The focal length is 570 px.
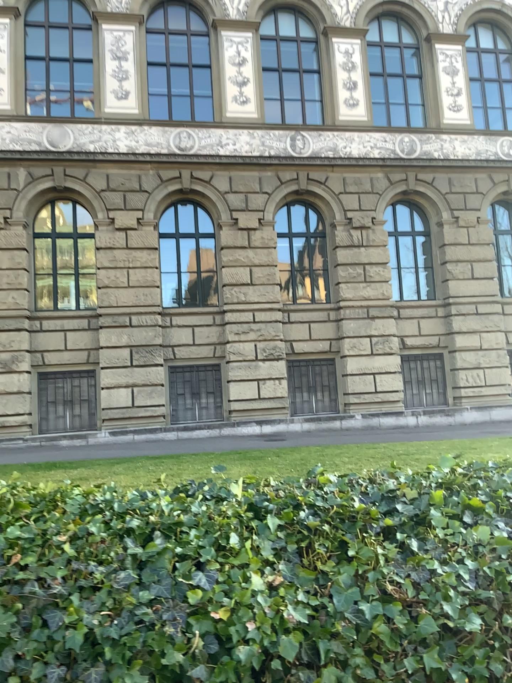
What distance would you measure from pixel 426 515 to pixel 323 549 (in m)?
0.40

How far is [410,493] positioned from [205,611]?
88cm

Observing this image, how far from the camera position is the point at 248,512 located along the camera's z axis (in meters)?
1.86

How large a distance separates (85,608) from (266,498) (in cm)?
73

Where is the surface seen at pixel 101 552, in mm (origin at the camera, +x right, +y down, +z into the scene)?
(-426, 605, 1568)

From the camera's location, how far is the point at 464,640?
1.46 metres

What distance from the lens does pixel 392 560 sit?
1.63m

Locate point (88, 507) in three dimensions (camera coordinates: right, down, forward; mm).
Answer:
(-534, 553, 1809)

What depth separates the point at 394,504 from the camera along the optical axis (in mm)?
1920

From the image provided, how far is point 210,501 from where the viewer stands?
1.93m

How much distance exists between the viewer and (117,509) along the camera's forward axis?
5.88 feet

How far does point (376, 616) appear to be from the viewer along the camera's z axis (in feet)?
4.86

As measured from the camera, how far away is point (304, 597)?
4.86 feet

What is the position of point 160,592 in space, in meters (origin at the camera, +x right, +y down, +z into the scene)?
(-0.24, 0.66, 1.44)

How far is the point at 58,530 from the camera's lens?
1648mm
